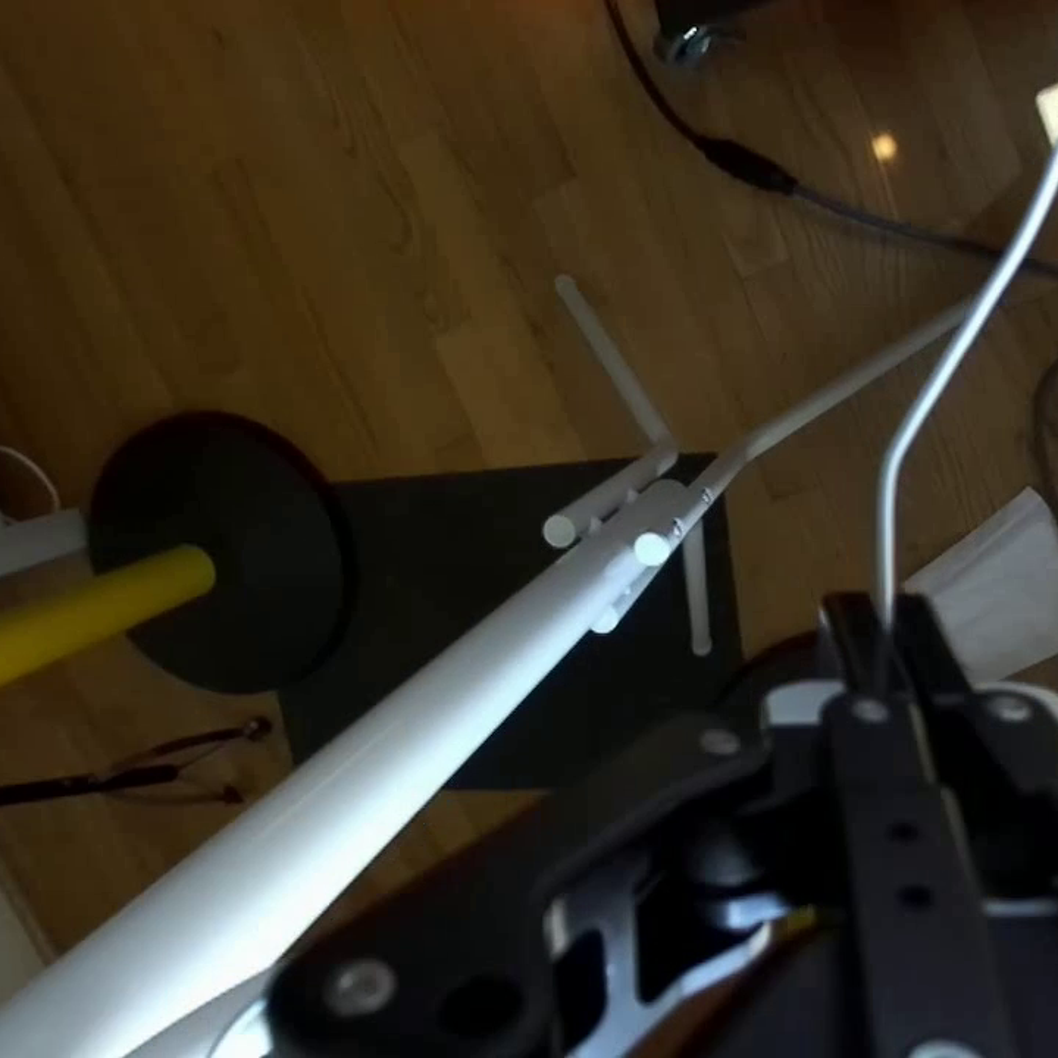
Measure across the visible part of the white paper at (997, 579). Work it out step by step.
Actual size ~ 15.8 cm
Endpoints: (967, 535), (1051, 655)
Apparent size = sqrt((1051 - 967)**2 + (655 - 535)**2) = 146 px
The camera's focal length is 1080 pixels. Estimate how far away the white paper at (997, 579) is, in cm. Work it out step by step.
Distance = focal length * actual size / apparent size = 1080 * 15.8 / 146 = 116.9 cm
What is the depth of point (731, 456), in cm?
81.3
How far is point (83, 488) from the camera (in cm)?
132.6
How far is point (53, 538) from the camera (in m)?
1.287
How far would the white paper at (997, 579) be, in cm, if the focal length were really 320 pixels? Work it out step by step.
Distance = focal length * actual size / apparent size = 320 * 15.8 / 146 = 34.6 cm
